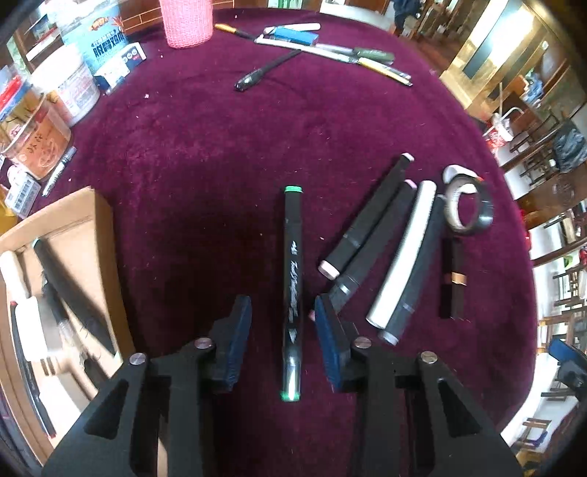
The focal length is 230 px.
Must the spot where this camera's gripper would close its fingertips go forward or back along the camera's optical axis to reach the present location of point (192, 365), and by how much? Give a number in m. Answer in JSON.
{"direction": "back", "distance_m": 0.066}

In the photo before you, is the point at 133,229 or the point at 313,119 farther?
the point at 313,119

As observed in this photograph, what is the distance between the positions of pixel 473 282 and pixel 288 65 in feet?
1.10

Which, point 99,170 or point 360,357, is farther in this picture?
point 99,170

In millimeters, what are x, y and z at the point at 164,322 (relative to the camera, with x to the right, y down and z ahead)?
(-82, 57, 135)

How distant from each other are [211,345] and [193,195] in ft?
0.40

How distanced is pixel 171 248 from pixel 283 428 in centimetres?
15.5

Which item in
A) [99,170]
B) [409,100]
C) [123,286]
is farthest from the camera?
[409,100]

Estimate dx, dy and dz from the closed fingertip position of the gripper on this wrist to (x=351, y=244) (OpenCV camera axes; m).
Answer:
(0.048, -0.032, 0.020)

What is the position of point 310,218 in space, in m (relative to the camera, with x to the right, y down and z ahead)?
(0.021, -0.017, 0.169)

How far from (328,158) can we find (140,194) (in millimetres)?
165

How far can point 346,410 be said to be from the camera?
0.420ft

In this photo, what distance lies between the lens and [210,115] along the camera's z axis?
0.623ft

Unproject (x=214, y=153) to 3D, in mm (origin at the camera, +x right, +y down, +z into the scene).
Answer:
(-58, -75, 177)

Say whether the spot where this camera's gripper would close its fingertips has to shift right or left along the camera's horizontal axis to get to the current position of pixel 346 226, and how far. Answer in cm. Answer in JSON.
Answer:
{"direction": "right", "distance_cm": 5.0}

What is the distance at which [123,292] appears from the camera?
136 mm

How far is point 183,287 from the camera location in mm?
144

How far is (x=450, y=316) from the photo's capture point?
0.14m

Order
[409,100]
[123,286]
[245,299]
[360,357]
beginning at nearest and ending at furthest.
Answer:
[360,357] < [245,299] < [123,286] < [409,100]

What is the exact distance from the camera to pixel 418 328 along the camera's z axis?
15.1 centimetres

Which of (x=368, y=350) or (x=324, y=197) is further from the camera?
(x=324, y=197)

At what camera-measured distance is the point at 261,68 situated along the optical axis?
8.31 inches

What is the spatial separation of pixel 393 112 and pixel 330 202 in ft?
0.56

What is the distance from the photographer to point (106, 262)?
12.0cm

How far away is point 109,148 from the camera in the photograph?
6.66 inches

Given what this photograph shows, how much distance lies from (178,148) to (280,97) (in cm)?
11.9

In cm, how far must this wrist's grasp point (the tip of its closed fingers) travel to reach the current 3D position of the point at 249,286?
3.0
